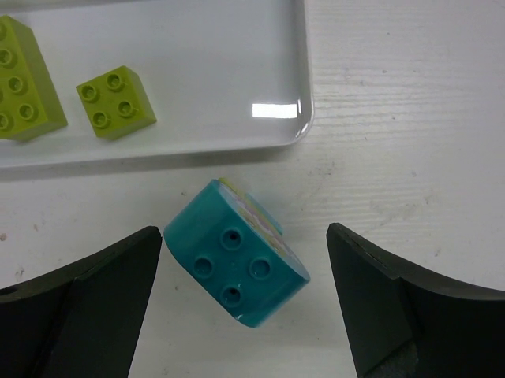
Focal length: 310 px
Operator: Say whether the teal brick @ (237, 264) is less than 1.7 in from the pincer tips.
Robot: Yes.
